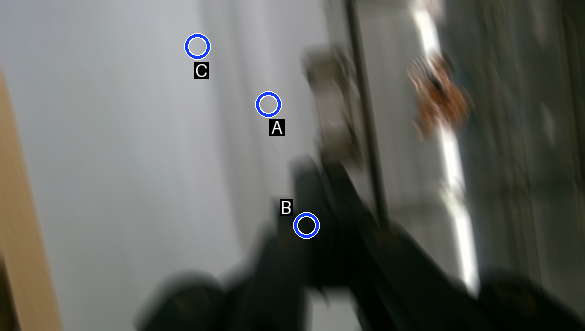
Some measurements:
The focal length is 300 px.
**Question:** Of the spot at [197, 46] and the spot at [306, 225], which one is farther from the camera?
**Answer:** The spot at [197, 46]

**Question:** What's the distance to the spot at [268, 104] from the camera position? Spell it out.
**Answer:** Seventeen centimetres

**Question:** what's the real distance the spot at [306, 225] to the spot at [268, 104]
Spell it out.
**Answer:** Ten centimetres

